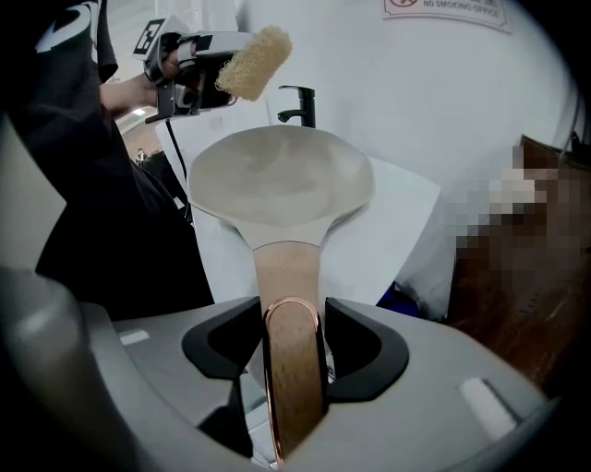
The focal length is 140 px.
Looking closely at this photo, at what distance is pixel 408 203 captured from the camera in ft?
0.584

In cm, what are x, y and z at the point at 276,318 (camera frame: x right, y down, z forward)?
(-1.1, 5.0, 7.2)

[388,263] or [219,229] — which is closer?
[388,263]

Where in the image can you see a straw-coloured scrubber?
[255, 57]

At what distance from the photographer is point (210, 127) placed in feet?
1.510

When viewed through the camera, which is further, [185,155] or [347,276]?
[185,155]

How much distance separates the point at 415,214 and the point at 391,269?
10.5 centimetres

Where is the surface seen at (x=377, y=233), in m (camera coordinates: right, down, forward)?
(0.095, 0.002, 0.150)

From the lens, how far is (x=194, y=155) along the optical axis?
1.602 feet

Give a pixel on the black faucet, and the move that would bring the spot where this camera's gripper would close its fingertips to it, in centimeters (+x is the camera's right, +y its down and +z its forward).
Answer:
(308, 108), offset (4.2, -38.8, 19.5)

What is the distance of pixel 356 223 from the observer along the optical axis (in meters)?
0.165

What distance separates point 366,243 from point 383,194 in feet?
0.368

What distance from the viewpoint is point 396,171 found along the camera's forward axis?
0.825 feet

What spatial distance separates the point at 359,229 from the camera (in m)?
0.159

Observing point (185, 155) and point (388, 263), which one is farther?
point (185, 155)

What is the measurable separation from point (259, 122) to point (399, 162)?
63.0cm

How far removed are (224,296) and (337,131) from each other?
491 mm

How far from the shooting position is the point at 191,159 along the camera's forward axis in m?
0.490

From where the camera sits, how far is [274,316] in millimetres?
73

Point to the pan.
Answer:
(283, 180)
